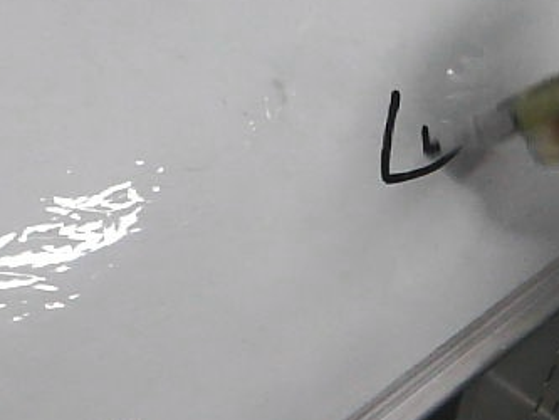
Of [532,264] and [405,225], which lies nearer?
[405,225]

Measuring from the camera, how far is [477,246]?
0.35 meters

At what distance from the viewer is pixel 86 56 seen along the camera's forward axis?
0.27 meters

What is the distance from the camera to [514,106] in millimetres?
327

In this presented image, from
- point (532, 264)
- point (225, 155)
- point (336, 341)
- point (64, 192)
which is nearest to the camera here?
point (64, 192)

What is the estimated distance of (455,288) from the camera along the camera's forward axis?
0.34 metres

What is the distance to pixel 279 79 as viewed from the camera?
306 mm

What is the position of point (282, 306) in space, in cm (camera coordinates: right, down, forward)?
(0.1, 3.6, 30.2)

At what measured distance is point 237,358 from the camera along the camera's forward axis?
29.2 centimetres

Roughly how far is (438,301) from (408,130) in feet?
0.23

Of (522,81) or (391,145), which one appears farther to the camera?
(522,81)

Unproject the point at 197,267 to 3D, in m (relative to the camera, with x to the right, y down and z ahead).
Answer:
(-0.029, 0.020, 0.286)

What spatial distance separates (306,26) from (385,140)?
0.179ft

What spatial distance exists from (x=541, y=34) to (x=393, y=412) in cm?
18.1

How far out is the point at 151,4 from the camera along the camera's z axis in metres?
0.28

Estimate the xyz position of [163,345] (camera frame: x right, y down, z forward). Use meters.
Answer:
(-0.039, 0.046, 0.278)

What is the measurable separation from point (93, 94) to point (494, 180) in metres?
0.18

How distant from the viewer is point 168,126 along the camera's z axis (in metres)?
0.28

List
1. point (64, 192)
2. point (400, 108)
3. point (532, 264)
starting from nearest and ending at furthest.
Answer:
1. point (64, 192)
2. point (400, 108)
3. point (532, 264)

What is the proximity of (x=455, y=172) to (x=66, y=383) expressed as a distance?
18.1 cm

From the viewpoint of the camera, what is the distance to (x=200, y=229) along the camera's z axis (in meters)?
0.29

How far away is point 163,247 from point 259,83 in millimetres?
70

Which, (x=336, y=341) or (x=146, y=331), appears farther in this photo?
(x=336, y=341)
